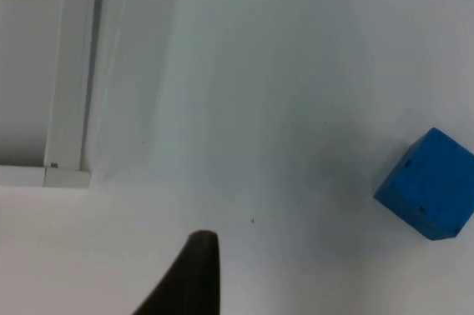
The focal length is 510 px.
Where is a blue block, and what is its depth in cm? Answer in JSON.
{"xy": [436, 187], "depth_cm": 30.7}
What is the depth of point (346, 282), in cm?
34.5
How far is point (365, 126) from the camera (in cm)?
37.3
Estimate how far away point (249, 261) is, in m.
0.352
